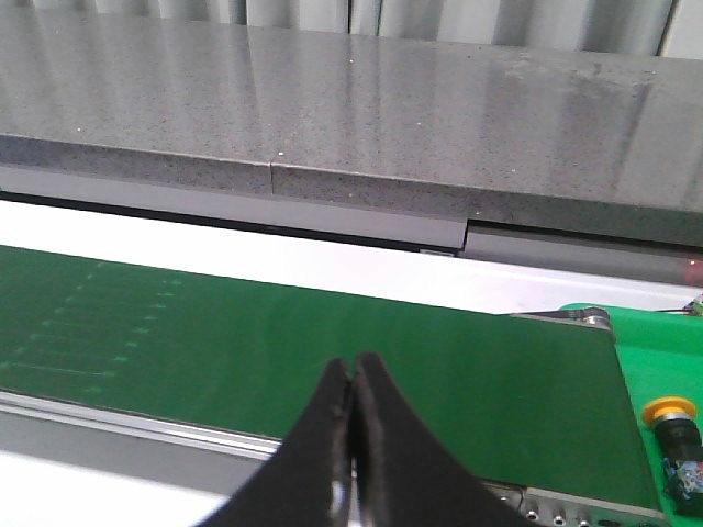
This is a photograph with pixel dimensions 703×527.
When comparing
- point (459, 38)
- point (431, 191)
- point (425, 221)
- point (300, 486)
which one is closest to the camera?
point (300, 486)

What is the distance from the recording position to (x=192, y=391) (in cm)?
36.0

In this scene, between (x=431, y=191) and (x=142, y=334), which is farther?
(x=431, y=191)

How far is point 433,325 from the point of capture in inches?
16.47

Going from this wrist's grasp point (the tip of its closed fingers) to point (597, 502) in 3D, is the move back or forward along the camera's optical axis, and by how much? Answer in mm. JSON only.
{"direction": "forward", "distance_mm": 186}

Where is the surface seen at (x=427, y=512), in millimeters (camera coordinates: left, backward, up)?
(-9, -62, -30)

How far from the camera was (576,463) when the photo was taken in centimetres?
32.3

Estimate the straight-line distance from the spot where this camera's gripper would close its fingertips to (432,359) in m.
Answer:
0.283

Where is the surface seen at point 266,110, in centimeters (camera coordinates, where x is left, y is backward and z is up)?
(10.9, -72.3, 18.7)

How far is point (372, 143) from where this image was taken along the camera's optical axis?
64.4 centimetres

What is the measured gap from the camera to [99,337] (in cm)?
39.9

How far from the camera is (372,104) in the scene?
0.758m

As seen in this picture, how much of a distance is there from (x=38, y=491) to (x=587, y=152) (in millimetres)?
628

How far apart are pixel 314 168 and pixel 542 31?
0.752 m

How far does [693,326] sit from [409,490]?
517mm

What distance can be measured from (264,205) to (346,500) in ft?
1.913

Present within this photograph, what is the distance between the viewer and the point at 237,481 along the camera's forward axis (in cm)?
38.5

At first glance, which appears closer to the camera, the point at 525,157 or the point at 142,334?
the point at 142,334

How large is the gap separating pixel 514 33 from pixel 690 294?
727 millimetres

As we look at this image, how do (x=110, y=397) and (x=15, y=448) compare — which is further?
(x=15, y=448)

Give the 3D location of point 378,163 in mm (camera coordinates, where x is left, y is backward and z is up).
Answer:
(-34, -601, 98)

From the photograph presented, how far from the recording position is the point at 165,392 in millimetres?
358

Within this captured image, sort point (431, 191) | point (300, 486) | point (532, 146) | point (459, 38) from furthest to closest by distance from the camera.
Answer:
point (459, 38) > point (532, 146) > point (431, 191) > point (300, 486)

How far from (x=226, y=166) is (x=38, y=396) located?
31.7cm

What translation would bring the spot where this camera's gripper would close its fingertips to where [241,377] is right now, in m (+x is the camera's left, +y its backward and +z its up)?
(0.076, -0.255, -0.055)

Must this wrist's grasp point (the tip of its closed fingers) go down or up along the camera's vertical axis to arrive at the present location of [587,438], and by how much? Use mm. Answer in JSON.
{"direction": "down", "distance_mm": 84}

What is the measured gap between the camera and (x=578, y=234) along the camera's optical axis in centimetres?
58.7
